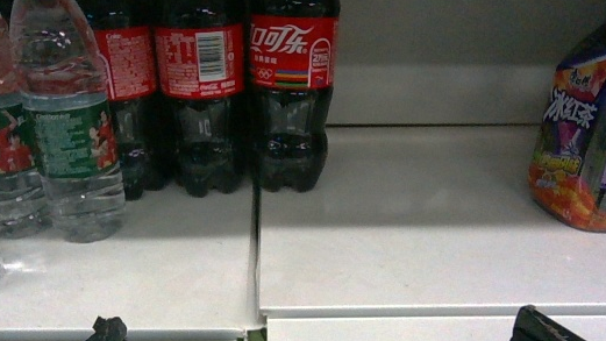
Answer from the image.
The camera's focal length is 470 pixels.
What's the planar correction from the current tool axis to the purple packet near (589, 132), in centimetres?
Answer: right by 23.4, then down by 5.0
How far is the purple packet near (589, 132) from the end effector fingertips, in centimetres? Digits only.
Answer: 36.7
